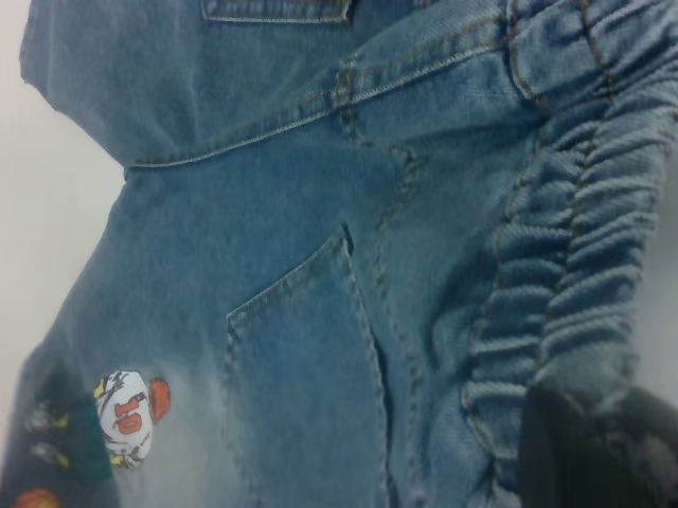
What depth does the camera see point x=18, y=202 at in centimeters? The camera is 57.9 cm from point x=18, y=202.
